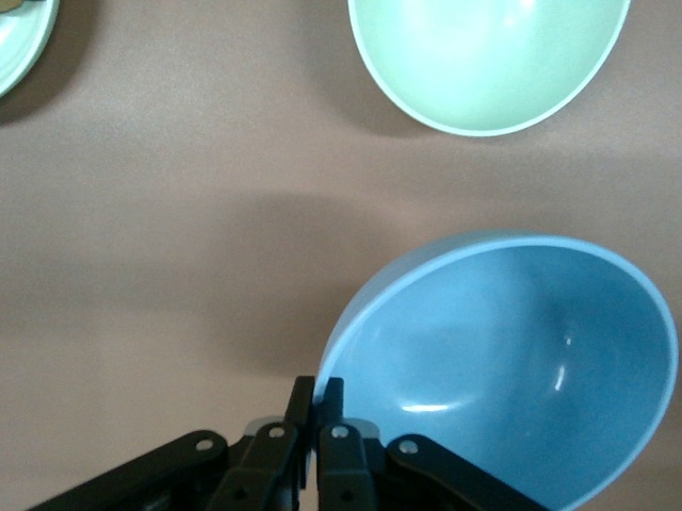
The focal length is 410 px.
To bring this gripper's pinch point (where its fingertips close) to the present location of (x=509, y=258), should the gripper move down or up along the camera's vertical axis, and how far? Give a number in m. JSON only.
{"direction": "up", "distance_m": 0.063}

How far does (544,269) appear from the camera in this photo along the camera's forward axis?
16.7cm

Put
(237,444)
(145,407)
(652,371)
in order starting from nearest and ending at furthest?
(237,444), (652,371), (145,407)

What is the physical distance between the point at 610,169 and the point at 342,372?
229 mm

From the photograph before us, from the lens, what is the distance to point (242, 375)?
30.9 centimetres

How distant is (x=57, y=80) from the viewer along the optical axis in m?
0.25

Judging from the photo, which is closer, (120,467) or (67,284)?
(120,467)

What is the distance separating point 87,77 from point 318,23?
0.472ft

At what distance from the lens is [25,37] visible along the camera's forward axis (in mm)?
233

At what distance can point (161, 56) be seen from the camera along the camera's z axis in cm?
24.8

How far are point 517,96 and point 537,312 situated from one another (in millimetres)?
125

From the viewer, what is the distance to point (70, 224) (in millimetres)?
275

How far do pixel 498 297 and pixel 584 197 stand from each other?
149mm

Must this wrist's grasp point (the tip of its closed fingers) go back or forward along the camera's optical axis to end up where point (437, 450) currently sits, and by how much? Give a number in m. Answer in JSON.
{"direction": "back", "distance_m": 0.055}

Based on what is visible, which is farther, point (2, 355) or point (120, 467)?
point (2, 355)

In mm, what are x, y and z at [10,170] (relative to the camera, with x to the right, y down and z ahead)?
(-216, -58, 265)

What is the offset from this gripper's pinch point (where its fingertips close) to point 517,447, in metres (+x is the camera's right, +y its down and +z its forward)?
(0.088, 0.022, 0.019)

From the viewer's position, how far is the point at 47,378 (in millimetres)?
308

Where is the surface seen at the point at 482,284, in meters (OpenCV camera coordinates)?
(0.059, 0.011, 0.176)

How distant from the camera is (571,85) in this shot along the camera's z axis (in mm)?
209

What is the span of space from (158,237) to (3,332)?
0.457 feet

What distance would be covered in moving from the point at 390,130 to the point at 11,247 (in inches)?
10.53

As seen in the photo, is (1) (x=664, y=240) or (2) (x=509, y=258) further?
(1) (x=664, y=240)

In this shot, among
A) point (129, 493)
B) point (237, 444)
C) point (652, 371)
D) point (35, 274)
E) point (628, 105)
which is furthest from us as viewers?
point (35, 274)

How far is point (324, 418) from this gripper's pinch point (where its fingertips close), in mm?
36

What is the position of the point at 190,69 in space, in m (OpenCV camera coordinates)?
(-0.094, -0.116, 0.250)

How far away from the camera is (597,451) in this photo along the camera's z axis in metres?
0.16
